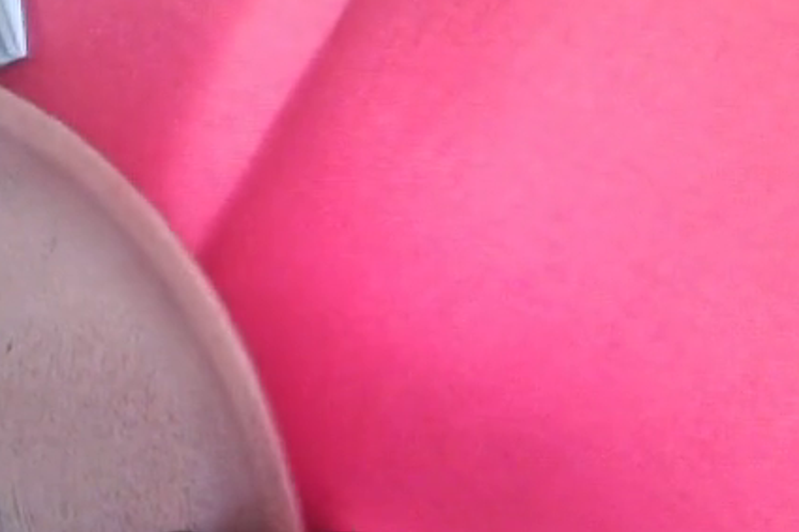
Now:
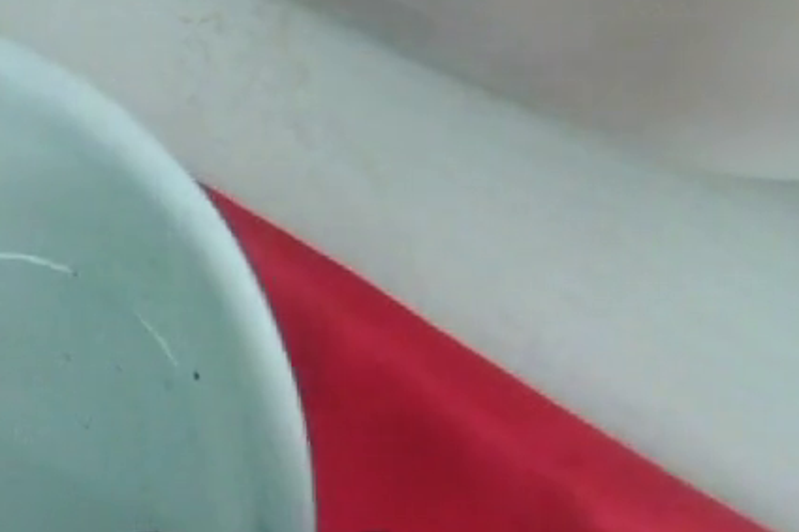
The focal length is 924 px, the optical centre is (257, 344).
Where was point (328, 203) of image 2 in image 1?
out of view
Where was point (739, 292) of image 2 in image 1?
out of view
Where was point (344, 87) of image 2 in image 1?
out of view
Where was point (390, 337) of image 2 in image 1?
out of view
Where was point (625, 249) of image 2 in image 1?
out of view
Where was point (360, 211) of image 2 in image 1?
out of view
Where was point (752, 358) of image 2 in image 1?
out of view
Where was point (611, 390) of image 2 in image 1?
out of view
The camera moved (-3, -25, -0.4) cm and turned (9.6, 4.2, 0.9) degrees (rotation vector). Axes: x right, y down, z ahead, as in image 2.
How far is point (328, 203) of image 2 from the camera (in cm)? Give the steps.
Same point in image 1: out of view, so can't triangulate
Estimated depth: about 15.9 cm
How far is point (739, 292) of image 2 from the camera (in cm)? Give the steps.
Same point in image 1: out of view, so can't triangulate
Estimated depth: about 13.8 cm
